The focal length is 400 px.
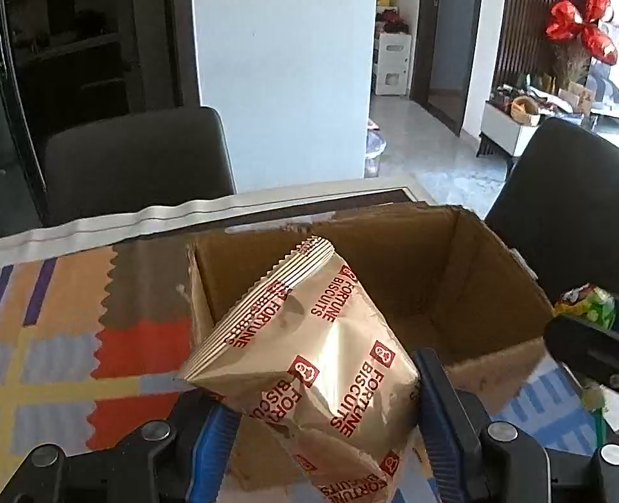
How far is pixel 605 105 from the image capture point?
2361 mm

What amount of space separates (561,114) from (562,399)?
2.255 metres

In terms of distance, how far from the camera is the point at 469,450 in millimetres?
73

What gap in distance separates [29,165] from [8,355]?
1287 mm

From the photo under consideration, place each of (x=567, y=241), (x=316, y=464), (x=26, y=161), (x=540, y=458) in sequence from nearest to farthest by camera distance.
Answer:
(x=540, y=458) → (x=316, y=464) → (x=567, y=241) → (x=26, y=161)

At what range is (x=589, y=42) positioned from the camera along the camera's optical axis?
1714mm

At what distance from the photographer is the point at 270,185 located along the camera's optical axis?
1.482 m

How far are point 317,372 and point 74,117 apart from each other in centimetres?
351.5

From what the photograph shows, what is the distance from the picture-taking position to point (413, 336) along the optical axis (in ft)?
1.273

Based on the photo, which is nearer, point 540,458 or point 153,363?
point 540,458

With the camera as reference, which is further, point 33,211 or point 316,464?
point 33,211

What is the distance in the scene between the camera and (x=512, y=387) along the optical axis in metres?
0.254

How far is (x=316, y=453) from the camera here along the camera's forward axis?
0.090m

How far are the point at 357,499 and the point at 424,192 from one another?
0.597 meters

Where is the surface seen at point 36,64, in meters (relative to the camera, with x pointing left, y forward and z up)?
(2.252, 2.397, 1.529)

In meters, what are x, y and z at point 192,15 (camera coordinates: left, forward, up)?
(0.371, 1.031, 0.730)

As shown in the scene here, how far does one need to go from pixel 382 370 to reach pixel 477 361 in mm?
131

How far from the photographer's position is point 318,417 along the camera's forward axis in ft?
0.288

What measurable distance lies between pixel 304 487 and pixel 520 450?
268 millimetres

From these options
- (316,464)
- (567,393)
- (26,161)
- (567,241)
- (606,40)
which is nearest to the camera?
(316,464)

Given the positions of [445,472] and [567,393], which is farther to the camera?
[567,393]

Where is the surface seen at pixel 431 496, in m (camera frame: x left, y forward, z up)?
(-0.099, 0.270, -0.202)

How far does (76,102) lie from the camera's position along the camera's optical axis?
105.95 inches
